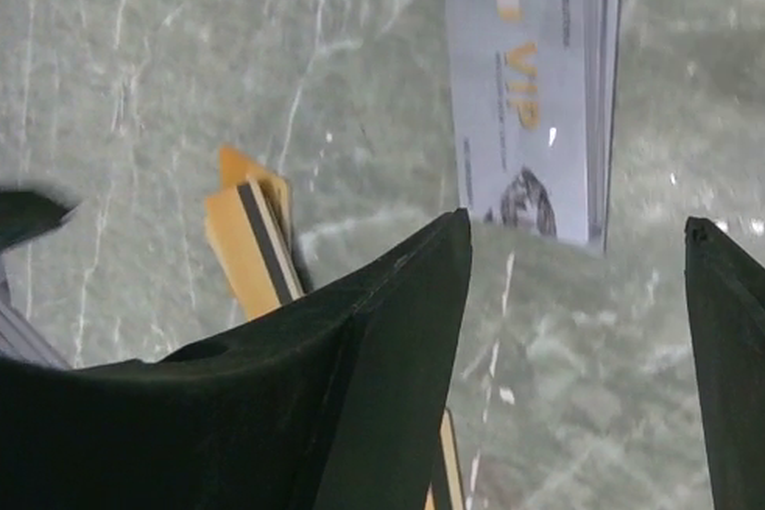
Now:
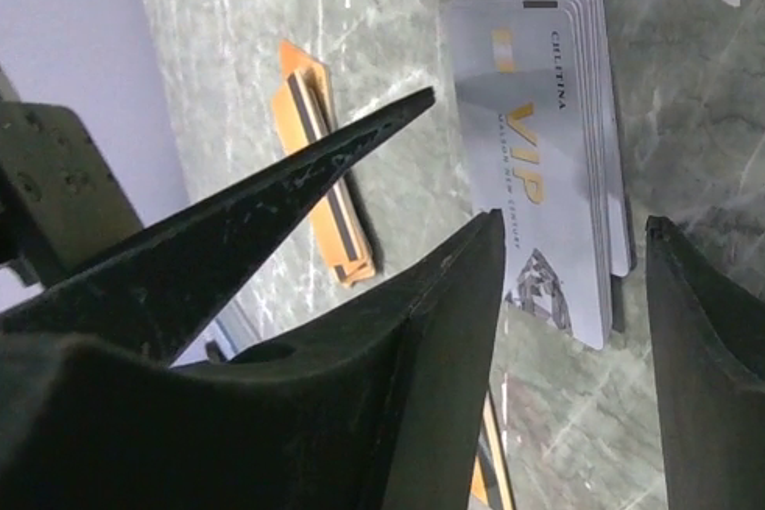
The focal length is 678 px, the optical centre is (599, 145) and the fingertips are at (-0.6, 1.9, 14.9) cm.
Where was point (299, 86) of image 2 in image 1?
[254, 196]
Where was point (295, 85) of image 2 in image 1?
[249, 194]
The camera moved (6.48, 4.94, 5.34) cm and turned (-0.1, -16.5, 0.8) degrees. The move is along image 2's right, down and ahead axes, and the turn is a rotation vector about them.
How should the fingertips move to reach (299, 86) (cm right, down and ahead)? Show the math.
In image 1: (254, 196)
Lens distortion: small
Corrected for the turn = (254, 196) rotated by (0.1, 16.5, -0.8) degrees = (474, 193)
Disparity in x = 474 - 299 = 175 px
Pixels from centre = 474 - 599 = -125 px
Depth = (focal length · move right - pixels from centre · move ahead) / disparity = (678 · 6.48 - (-125) · 5.34) / 175 = (4393.44 - (-667.5)) / 175 = 5060.94 / 175 = 28.9 cm
Right of the camera = (x - centre x) · depth / focal length = (299 - 599) · 28.9 / 678 = -12.8 cm
Down from the camera = (y - centre y) · depth / focal length = (86 - 145) · 28.9 / 678 = -2.5 cm
From the fingertips = (right, down, depth) - fingertips = (-12.8, -2.5, 28.9) - (-0.6, 1.9, 14.9) = (-12.2, -4.4, 14.0) cm
If I closed now, would that point be between the fingertips? no
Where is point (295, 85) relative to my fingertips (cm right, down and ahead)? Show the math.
In image 1: (249, 194)
Lens distortion: small
Corrected for the turn = (249, 194) rotated by (0.1, 16.5, -0.8) degrees = (470, 191)
Disparity in x = 470 - 295 = 175 px
Pixels from centre = 470 - 599 = -129 px
Depth = (focal length · move right - pixels from centre · move ahead) / disparity = (678 · 6.48 - (-129) · 5.34) / 175 = (4393.44 - (-688.86)) / 175 = 5082.3 / 175 = 29.0 cm
Right of the camera = (x - centre x) · depth / focal length = (295 - 599) · 29.0 / 678 = -13.0 cm
Down from the camera = (y - centre y) · depth / focal length = (85 - 145) · 29.0 / 678 = -2.6 cm
From the fingertips = (right, down, depth) - fingertips = (-13.0, -2.6, 29.0) - (-0.6, 1.9, 14.9) = (-12.4, -4.5, 14.1) cm
If I closed now, would that point be between the fingertips? no
